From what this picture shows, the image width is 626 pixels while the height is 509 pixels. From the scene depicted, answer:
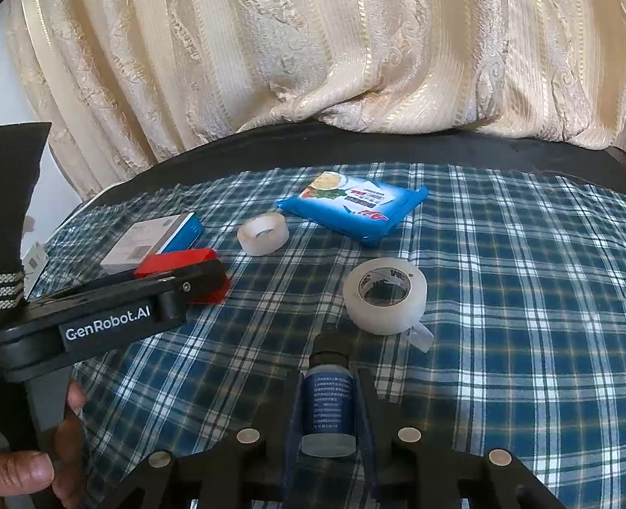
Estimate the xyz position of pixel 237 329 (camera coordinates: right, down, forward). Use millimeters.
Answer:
(-44, 42, 165)

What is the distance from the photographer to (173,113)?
1.516 ft

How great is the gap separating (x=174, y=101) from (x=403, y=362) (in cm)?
54.4

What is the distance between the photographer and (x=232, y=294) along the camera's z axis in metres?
0.188

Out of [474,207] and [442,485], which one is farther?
[474,207]

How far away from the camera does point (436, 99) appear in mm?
302

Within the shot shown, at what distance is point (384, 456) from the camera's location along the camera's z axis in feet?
0.203

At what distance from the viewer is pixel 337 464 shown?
98 mm

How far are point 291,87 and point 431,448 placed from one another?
444mm

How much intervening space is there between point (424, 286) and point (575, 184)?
0.233 metres

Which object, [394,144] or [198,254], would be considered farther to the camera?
[394,144]

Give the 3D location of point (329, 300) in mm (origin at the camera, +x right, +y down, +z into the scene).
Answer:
(9, 26, 165)

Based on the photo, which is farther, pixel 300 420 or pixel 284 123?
pixel 284 123

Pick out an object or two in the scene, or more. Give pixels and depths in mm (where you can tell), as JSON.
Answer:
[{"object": "white tape roll", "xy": [384, 294], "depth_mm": 159}, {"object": "red brick", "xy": [179, 262]}, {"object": "small blue-labelled bottle", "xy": [329, 408], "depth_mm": 94}]

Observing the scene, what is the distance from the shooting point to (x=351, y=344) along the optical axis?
0.140 m

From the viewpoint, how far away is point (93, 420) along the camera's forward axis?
134 millimetres

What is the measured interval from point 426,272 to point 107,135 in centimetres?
66.0

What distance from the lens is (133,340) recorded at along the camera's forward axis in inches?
3.85
